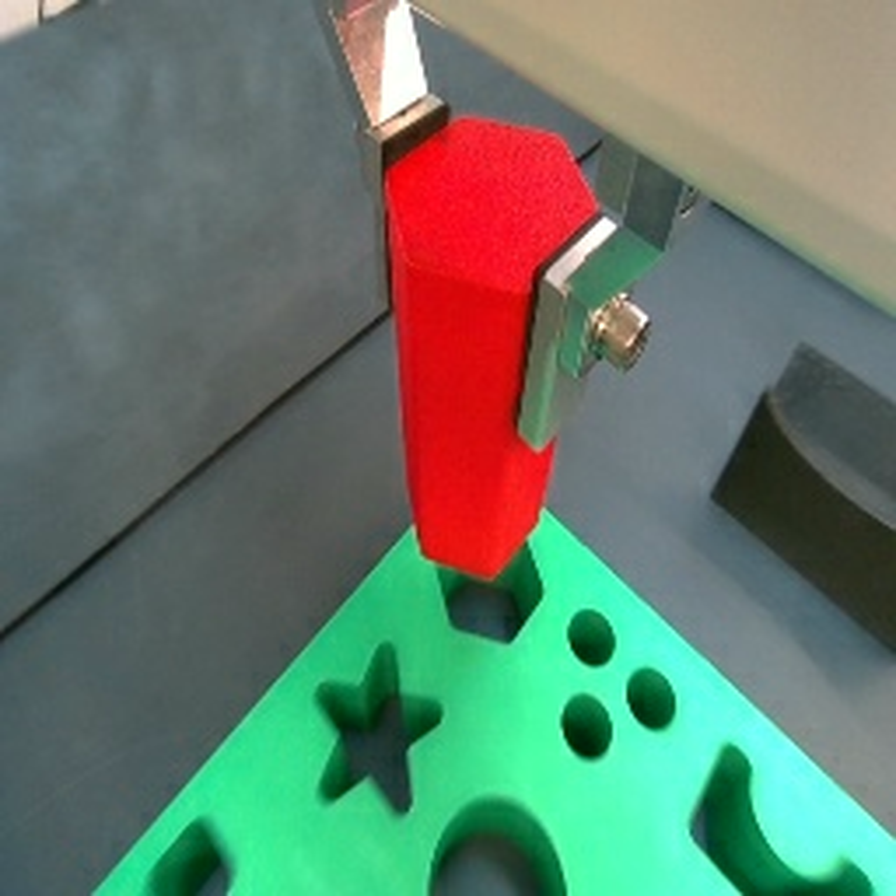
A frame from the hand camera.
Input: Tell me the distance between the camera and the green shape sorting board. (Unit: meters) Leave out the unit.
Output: 0.245
